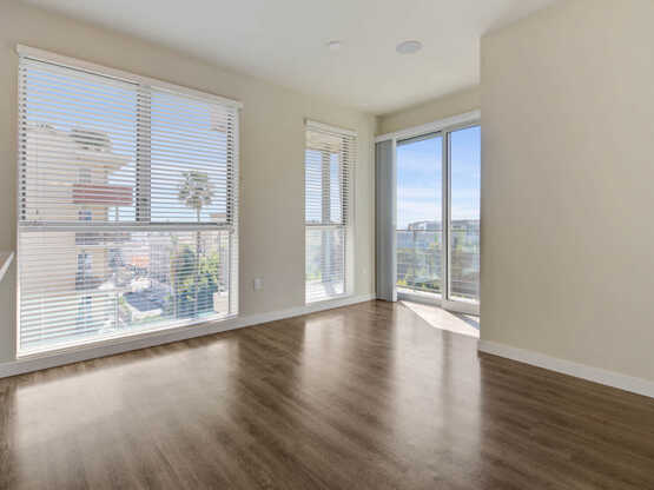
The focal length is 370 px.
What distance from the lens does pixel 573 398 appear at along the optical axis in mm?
2351

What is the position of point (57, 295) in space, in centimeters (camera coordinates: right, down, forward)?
(-208, 39, 283)

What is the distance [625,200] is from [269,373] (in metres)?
2.67

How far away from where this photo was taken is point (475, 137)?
4525mm

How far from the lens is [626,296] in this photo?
250 centimetres

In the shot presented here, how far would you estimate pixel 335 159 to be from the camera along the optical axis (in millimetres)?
4977

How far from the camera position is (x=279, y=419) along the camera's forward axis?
205cm

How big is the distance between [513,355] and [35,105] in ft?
13.6

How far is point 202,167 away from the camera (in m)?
3.63

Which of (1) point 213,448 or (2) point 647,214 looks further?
(2) point 647,214

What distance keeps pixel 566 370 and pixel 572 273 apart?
2.30 ft

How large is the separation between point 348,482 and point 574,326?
2.10 meters

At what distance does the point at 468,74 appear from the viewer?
3979mm

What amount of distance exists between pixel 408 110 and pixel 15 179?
4.36 meters

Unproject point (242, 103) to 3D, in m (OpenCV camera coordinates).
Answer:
(-0.89, -1.49, 3.89)

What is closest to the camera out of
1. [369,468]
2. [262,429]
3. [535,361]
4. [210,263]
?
[369,468]

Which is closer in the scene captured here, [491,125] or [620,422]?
[620,422]

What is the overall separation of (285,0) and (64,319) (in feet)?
9.62

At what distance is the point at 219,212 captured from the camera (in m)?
3.78

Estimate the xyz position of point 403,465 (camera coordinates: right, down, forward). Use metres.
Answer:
(0.34, 0.98, 1.66)

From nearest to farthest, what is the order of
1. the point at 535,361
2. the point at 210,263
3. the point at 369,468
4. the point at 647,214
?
the point at 369,468
the point at 647,214
the point at 535,361
the point at 210,263

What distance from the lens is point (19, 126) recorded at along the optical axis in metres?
2.65

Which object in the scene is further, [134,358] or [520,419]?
[134,358]
